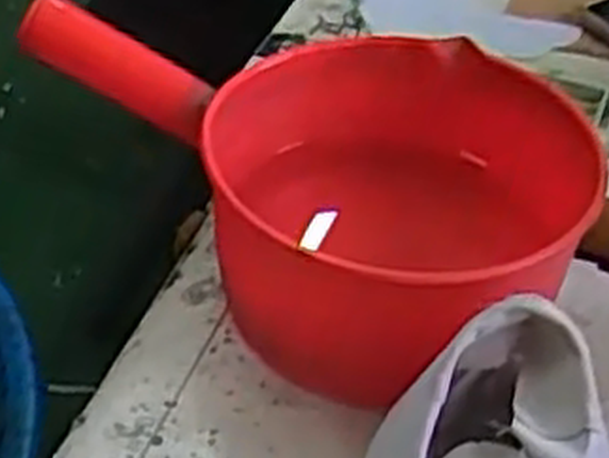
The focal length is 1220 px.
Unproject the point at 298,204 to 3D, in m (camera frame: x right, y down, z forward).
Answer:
(-0.003, -0.014, 0.691)

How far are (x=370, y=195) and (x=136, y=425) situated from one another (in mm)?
194

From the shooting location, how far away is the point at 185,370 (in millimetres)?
604

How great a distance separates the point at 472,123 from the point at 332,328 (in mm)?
159

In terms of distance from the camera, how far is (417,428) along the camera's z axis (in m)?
0.51

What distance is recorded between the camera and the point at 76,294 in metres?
1.69

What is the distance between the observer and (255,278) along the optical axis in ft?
1.86

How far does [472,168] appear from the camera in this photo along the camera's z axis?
0.67m

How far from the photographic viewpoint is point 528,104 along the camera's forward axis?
650 mm

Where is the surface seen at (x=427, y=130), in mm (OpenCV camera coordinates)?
(65, -52, 667)

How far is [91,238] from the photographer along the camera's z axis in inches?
70.10

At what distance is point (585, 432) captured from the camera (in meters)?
0.49

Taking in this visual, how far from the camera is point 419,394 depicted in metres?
0.52

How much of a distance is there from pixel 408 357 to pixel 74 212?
1.35 metres

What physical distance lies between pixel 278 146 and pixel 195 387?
0.490 ft

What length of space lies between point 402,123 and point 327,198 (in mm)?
60

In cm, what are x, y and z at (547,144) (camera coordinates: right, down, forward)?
(12.6, -4.4, 64.9)

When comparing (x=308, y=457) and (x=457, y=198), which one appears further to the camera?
(x=457, y=198)

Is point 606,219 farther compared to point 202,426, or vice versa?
point 606,219

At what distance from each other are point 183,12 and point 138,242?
1.663 feet
